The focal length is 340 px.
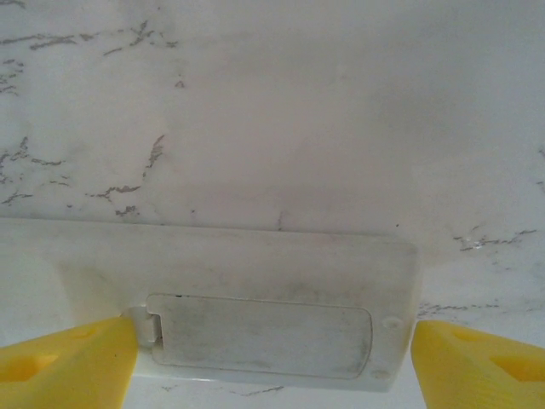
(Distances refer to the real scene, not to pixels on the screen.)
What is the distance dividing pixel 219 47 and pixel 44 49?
4.6 centimetres

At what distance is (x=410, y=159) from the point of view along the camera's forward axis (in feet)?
0.31

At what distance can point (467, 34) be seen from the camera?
83 millimetres

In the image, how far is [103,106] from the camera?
0.300 ft

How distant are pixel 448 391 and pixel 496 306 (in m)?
0.05

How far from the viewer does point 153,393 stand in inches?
5.15

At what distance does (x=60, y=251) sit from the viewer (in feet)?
0.29

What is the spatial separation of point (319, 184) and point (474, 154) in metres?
0.04

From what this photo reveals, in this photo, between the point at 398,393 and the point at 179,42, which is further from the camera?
the point at 398,393

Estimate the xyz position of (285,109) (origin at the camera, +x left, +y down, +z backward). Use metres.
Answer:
(-0.004, -0.027, -0.091)

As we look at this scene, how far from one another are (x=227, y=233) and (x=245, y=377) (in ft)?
0.14

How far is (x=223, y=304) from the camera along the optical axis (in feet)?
0.29

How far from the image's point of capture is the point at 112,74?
3.48 inches

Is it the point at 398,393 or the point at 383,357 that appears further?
the point at 398,393

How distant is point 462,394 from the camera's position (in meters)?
0.07

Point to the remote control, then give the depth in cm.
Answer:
(255, 282), 8.6 cm

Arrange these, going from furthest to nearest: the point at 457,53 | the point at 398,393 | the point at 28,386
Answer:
the point at 398,393 → the point at 457,53 → the point at 28,386

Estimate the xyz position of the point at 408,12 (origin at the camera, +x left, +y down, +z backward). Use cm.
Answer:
(-3.4, -4.8, -8.2)
